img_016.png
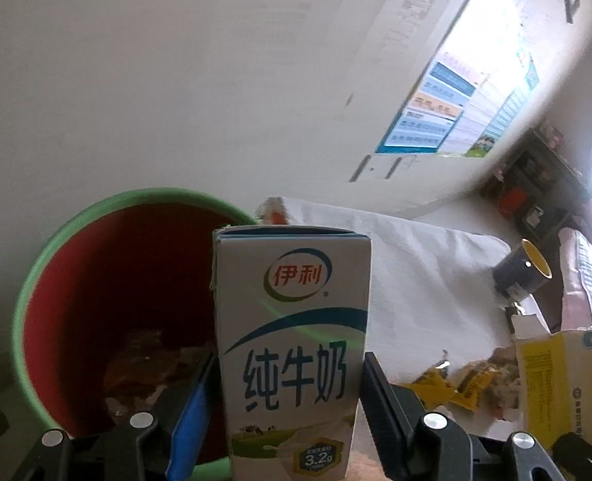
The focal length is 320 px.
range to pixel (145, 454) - 2.3 inches
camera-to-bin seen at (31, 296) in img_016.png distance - 6.8 inches
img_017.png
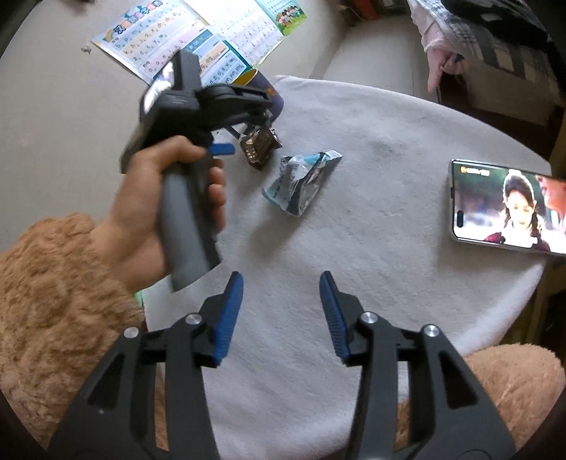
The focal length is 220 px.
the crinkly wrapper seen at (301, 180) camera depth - 8.1 inches
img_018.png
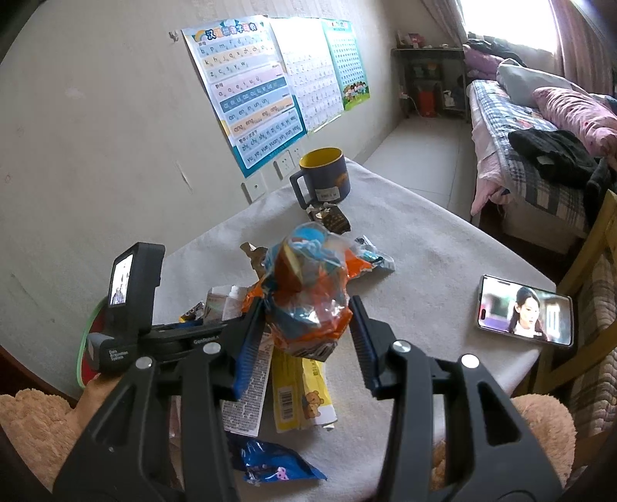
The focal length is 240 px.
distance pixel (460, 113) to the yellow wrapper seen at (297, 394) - 97.8 inches
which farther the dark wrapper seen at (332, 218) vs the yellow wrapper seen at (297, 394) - the dark wrapper
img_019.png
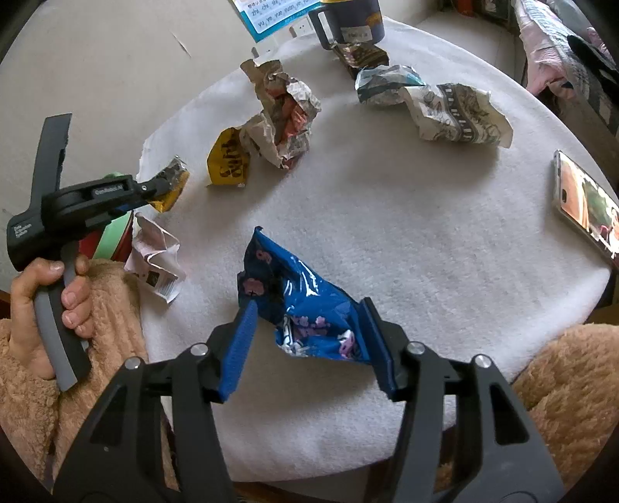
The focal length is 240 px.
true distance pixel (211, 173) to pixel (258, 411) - 8.2 inches
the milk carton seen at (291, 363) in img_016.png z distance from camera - 3.8 inches
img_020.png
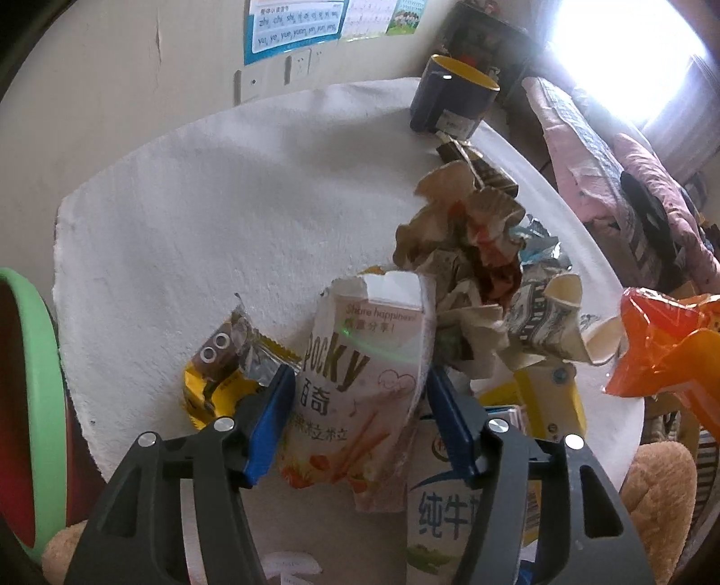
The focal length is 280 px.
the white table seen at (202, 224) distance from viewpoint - 6.2 inches
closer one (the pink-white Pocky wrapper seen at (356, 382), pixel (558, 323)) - the pink-white Pocky wrapper seen at (356, 382)
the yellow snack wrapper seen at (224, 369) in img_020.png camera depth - 4.0 inches
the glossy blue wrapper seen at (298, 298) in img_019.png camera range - 4.4 inches
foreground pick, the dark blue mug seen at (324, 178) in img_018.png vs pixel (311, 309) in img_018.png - pixel (311, 309) in img_018.png
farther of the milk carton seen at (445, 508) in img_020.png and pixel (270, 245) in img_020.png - pixel (270, 245) in img_020.png
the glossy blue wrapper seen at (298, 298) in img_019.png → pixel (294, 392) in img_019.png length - 3.1 inches
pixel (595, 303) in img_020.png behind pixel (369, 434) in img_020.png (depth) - 5.1 inches
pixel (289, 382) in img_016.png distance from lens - 3.8 inches
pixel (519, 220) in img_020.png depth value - 4.5 inches
